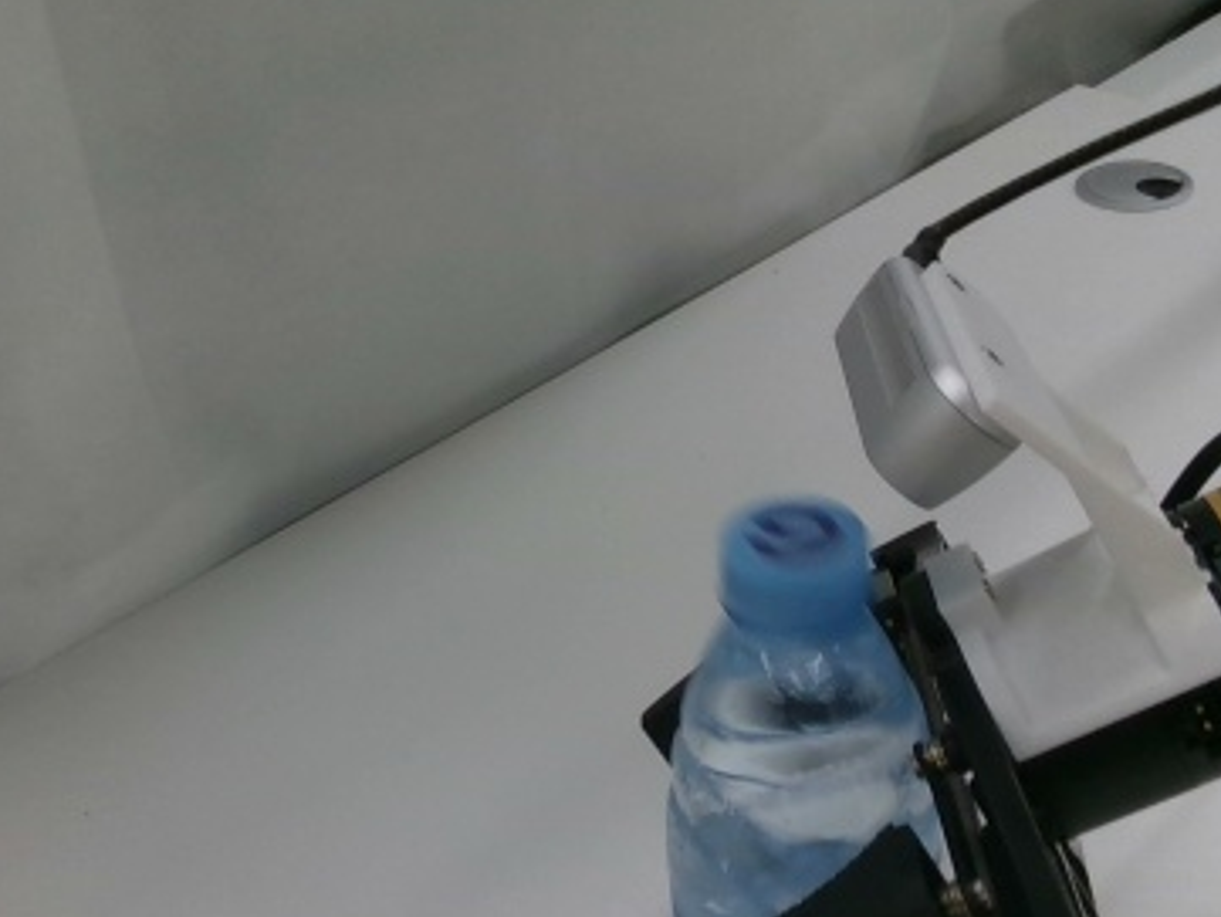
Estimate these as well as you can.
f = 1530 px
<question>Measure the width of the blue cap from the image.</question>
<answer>approx. 1.1 inches</answer>
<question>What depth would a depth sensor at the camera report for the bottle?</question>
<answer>approx. 12.0 inches</answer>
